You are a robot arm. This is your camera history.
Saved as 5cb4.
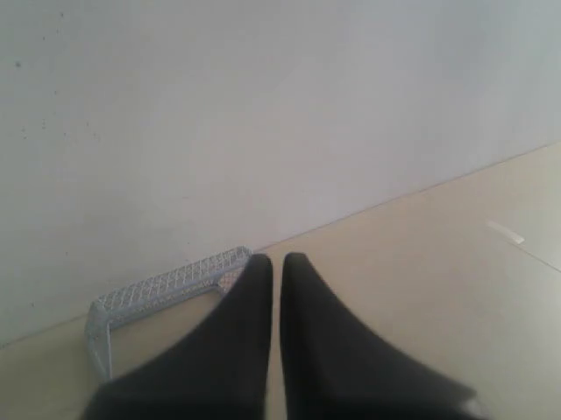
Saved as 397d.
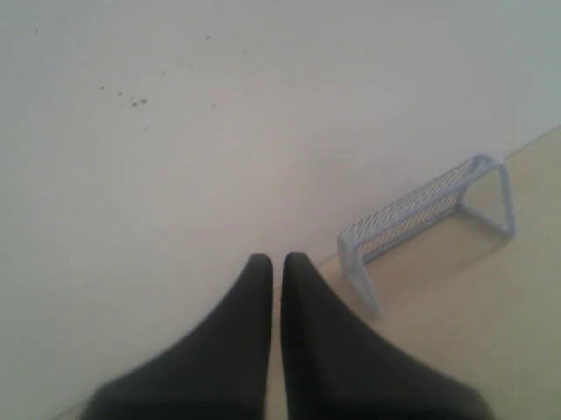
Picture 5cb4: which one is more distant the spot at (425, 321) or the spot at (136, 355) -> the spot at (425, 321)
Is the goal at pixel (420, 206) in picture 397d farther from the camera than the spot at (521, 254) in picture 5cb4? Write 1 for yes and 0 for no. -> 0
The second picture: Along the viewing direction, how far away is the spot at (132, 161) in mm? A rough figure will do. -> 462 mm
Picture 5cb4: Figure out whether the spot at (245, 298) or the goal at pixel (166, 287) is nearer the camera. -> the spot at (245, 298)
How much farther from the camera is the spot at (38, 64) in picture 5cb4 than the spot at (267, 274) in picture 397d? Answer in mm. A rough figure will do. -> 318 mm
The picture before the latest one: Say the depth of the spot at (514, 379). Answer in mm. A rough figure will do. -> 588 mm
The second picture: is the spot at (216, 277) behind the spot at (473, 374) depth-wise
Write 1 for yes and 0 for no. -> 1
